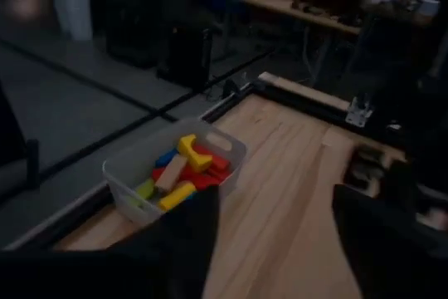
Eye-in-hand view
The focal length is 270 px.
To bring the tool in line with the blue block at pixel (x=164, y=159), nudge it left.
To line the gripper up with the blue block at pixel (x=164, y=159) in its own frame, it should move 6.5 in left and 4.5 in down.
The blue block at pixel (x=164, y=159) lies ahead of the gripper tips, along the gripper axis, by 13.2 in.
